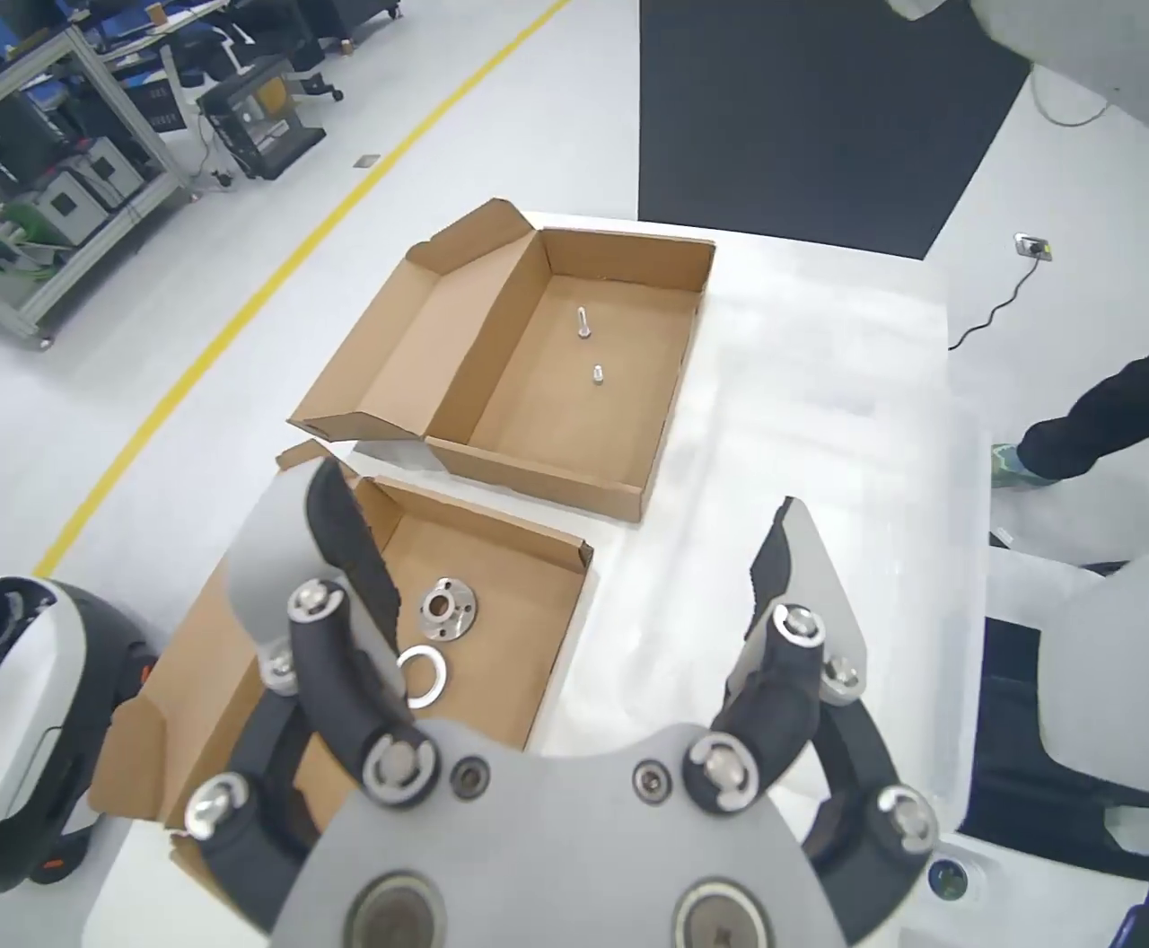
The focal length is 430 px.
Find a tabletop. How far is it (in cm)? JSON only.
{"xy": [807, 402], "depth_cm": 43.6}
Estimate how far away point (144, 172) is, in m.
2.18
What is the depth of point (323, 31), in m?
2.90
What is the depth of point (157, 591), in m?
1.25
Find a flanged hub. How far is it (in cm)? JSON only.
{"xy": [445, 610], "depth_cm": 38.6}
